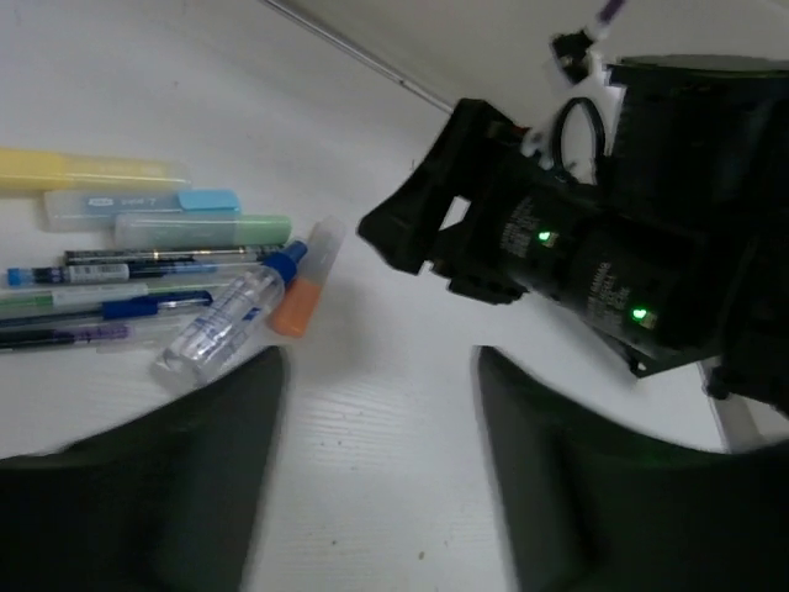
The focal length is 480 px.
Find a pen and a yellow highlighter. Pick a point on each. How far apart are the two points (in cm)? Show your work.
Pen: at (239, 253), depth: about 34.1 cm
Yellow highlighter: at (26, 169), depth: about 26.8 cm
Difference in the image plane: about 10.5 cm
Depth difference = 34.1 - 26.8 = 7.3 cm
Distance = sqrt(difference in the image plane^2 + depth difference^2) = sqrt(10.5^2 + 7.3^2) = 12.8 cm
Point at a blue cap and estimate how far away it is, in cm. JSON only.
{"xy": [284, 262], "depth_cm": 33.9}
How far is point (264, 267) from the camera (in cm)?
33.3
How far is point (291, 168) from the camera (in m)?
0.410
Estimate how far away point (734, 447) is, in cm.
74.5
